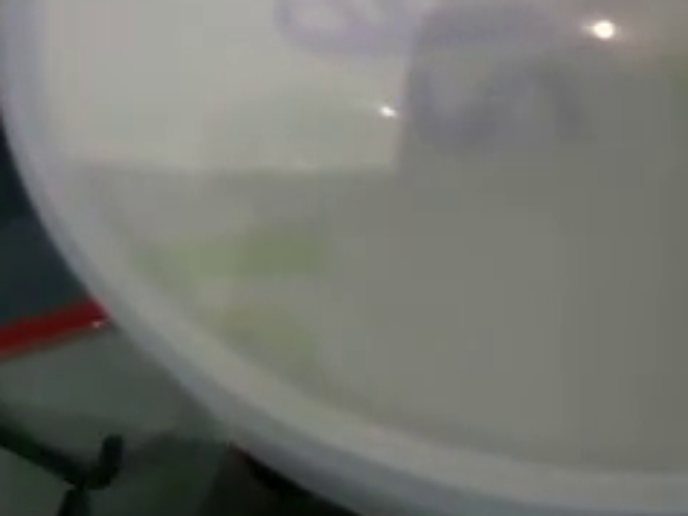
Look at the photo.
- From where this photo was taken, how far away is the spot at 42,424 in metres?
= 1.24
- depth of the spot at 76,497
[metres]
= 1.21
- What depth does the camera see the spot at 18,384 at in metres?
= 1.26
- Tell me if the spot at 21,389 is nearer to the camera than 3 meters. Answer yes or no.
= Yes.
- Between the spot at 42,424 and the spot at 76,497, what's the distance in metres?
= 0.10
